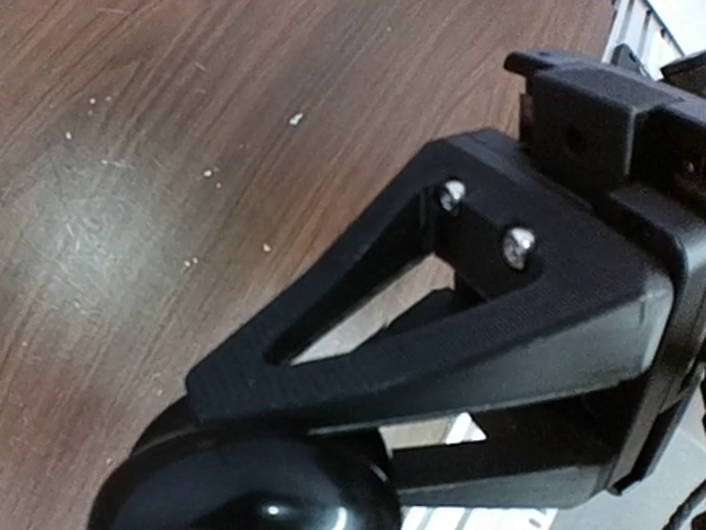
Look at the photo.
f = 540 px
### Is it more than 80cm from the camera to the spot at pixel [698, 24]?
no

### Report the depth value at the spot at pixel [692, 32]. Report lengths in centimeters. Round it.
about 53cm

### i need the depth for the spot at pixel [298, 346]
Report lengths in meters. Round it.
about 0.10m

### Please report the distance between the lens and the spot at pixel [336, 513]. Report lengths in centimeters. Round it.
about 6cm

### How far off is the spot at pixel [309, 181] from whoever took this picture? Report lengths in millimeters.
about 298mm

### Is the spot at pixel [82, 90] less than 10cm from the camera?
no

